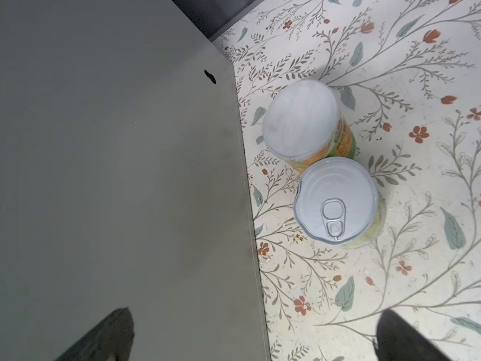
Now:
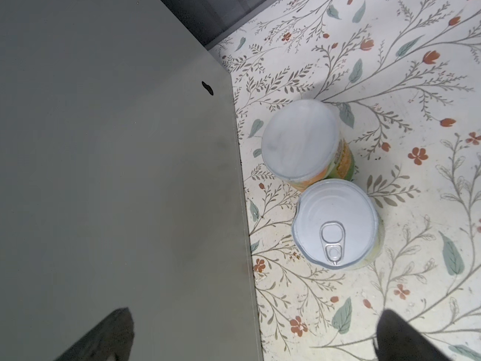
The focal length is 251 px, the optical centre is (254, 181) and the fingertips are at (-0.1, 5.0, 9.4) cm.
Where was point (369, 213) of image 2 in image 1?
[369, 189]
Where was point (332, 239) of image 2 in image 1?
[333, 216]
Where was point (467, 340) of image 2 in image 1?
[468, 312]
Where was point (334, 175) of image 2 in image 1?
[335, 154]
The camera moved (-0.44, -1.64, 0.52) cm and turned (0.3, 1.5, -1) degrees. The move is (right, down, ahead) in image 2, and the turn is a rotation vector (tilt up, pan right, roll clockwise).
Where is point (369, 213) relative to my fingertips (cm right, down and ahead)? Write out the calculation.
Match in image 1: (369, 189)
Lens distortion: small
Corrected for the turn = (369, 189) rotated by (-0.3, -1.5, 1) degrees = (361, 192)
Disparity in y = 192 - 213 = -21 px
Pixels from centre = 192 - 181 = 11 px
Depth = (focal length × move down - pixels from centre × move ahead) / disparity = (251 × (-1.64) - 11 × 0.52) / (-21) = (-411.64 - 5.72) / (-21) = -417.36 / (-21) = 19.9 cm
Right of the camera = (x - centre x) × depth / focal length = (369 - 254) × 19.9 / 251 = 9.1 cm
Down from the camera = (y - centre y) × depth / focal length = (213 - 181) × 19.9 / 251 = 2.5 cm
From the fingertips = (right, down, depth) - fingertips = (9.1, 2.5, 19.9) - (-0.1, 5.0, 9.4) = (9.2, -2.5, 10.5) cm
If I closed now, would that point be between the fingertips? no
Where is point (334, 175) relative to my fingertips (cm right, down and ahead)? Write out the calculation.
Match in image 1: (335, 154)
Lens distortion: small, but non-square pixels can throw off triangulation
Depth ≈ 24.1 cm
Right of the camera = (x - centre x) × depth / focal length = (334 - 254) × 24.1 / 251 = 7.7 cm
Down from the camera = (y - centre y) × depth / focal length = (175 - 181) × 24.1 / 251 = -0.6 cm
From the fingertips = (right, down, depth) - fingertips = (7.7, -0.6, 24.1) - (-0.1, 5.0, 9.4) = (7.8, -5.6, 14.7) cm
If I closed now, would that point be between the fingertips? no
